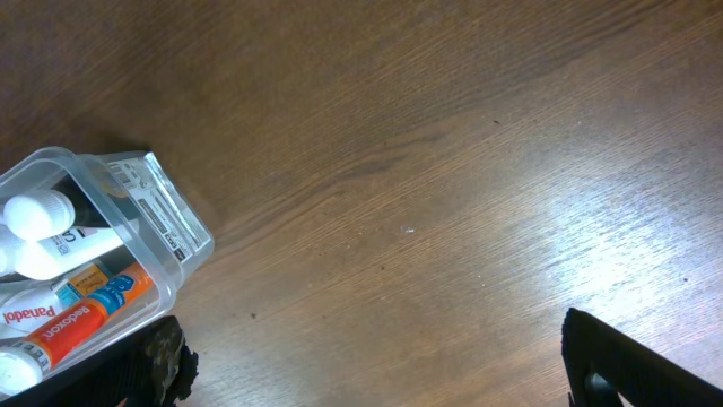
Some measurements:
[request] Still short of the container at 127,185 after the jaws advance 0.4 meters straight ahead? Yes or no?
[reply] no
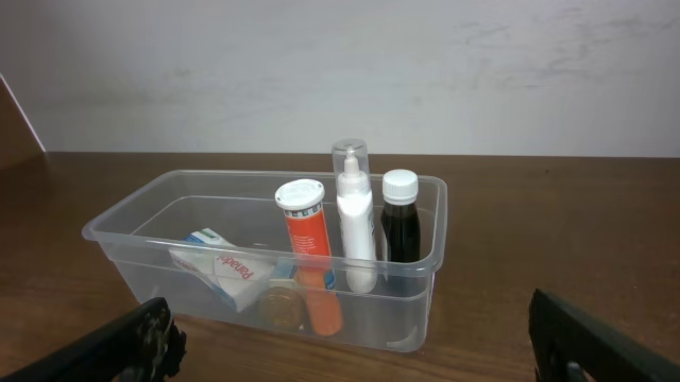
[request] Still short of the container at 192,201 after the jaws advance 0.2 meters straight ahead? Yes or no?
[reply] yes
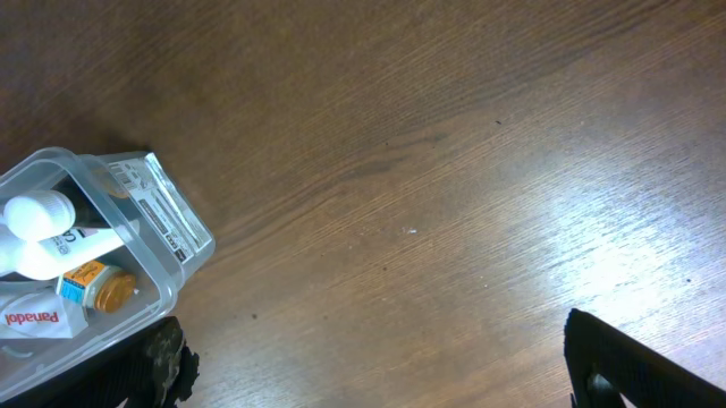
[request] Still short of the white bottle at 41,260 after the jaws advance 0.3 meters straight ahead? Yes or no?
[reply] no
